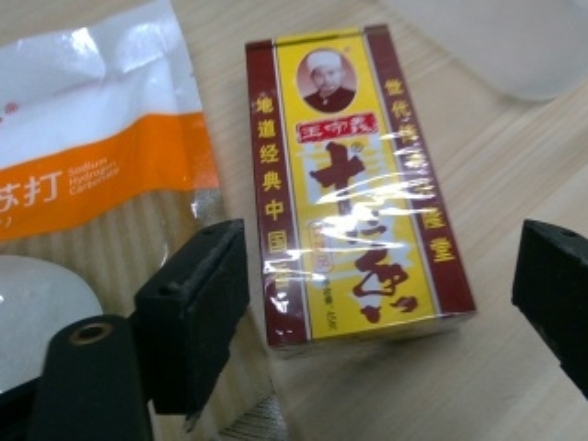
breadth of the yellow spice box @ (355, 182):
0.06 m
